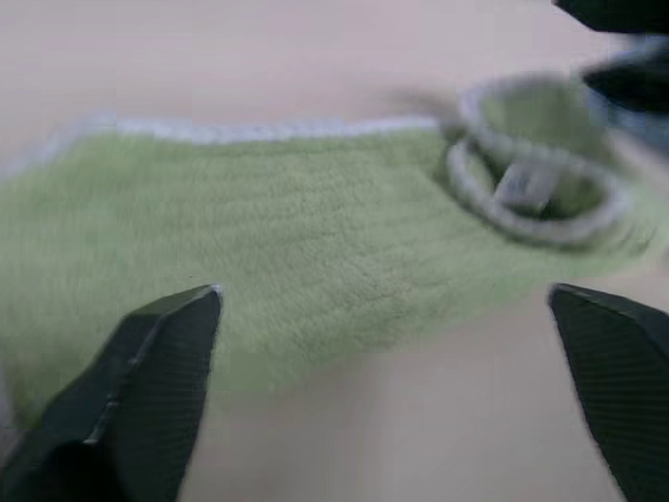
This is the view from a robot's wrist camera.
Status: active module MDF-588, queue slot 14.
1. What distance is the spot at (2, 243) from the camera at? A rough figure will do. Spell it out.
one hundred thirty-five millimetres
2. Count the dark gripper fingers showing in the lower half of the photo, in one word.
Two
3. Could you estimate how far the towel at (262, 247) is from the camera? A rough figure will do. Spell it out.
one hundred sixty-two millimetres
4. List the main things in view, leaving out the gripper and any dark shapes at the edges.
Green cloth, pale surface
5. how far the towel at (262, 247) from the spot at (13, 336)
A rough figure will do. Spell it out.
seventy-five millimetres
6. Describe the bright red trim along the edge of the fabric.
The trim is a pale greyish white, not bright red.
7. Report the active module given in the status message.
The active module is MDF-588.
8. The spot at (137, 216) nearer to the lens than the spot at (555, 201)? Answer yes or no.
yes
